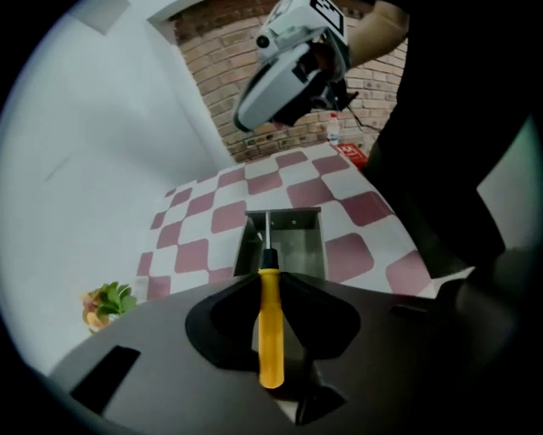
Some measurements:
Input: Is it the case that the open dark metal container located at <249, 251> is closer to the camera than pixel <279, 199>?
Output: yep
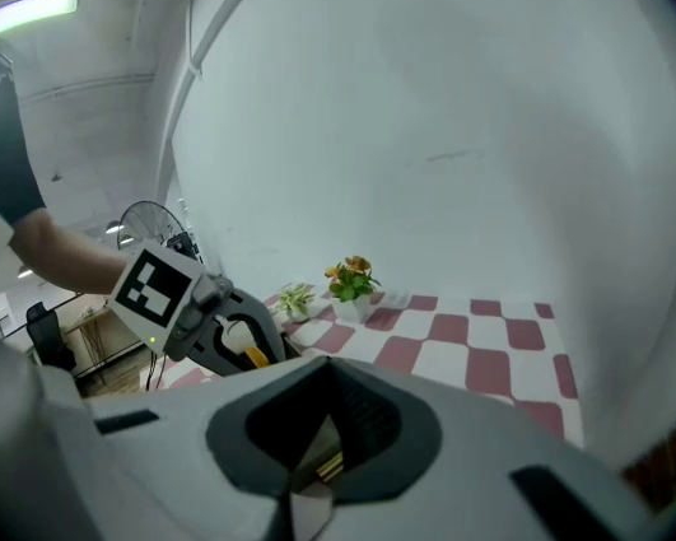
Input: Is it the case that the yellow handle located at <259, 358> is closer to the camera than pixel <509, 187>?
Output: yep
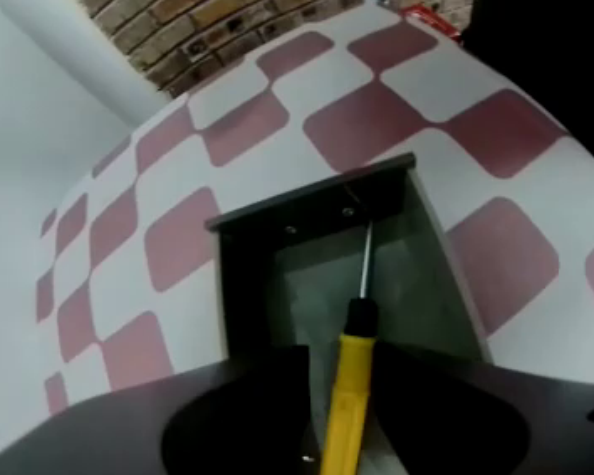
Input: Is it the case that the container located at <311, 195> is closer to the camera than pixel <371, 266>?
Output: yep
